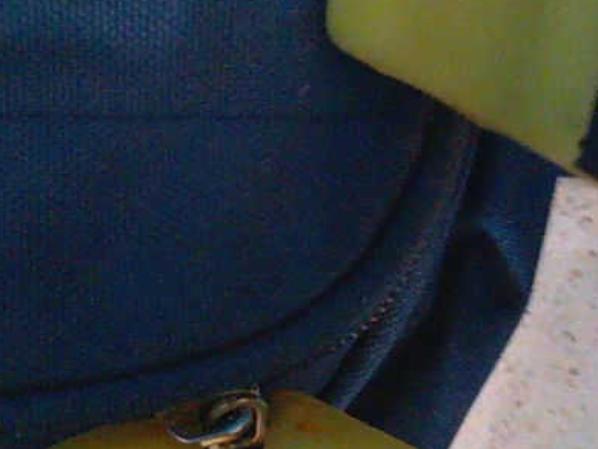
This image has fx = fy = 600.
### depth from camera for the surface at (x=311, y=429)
78 mm

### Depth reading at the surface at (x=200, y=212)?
71 mm

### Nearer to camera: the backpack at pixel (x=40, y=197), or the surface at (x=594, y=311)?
The backpack at pixel (x=40, y=197)

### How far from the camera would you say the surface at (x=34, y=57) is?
60 mm

